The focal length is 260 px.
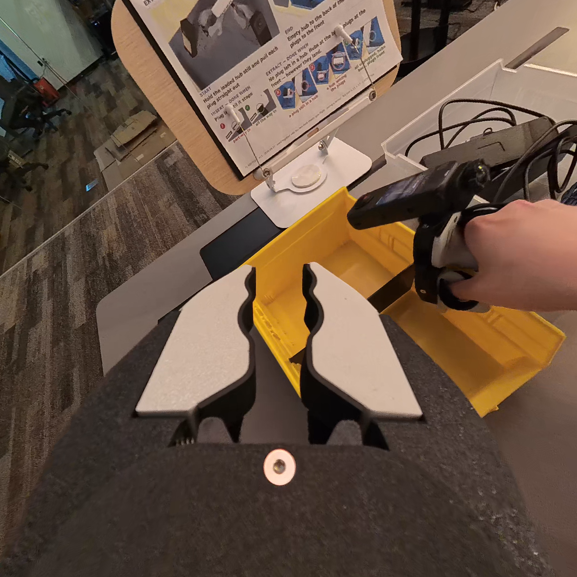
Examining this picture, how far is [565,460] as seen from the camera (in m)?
0.259

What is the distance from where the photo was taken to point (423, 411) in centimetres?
6.5

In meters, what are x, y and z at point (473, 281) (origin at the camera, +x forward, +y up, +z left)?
(0.225, 0.006, -0.156)

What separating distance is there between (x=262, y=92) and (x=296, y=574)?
428 millimetres

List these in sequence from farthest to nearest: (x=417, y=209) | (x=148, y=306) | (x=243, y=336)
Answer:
(x=148, y=306)
(x=417, y=209)
(x=243, y=336)

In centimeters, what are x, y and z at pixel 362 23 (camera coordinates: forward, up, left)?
(34.4, 35.2, -9.7)

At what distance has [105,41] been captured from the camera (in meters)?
4.609

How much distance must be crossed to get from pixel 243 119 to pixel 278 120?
1.95 inches

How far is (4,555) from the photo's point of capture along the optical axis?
1172 mm

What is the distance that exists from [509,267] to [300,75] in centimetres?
34.4

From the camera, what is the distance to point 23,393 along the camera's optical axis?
1597 mm

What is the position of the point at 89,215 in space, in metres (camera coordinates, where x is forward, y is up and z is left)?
(2.350, 0.671, 1.840)

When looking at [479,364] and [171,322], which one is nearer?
[171,322]

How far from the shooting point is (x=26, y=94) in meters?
3.874

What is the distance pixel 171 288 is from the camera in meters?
0.532

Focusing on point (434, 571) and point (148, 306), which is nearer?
point (434, 571)

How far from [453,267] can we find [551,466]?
0.214m

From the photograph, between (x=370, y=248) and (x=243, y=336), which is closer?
(x=243, y=336)

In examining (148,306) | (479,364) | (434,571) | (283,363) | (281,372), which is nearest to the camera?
(434,571)

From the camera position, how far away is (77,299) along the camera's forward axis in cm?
184.3

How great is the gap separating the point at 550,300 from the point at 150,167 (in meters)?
2.855

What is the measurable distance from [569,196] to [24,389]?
2495mm

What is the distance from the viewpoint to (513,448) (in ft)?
0.900
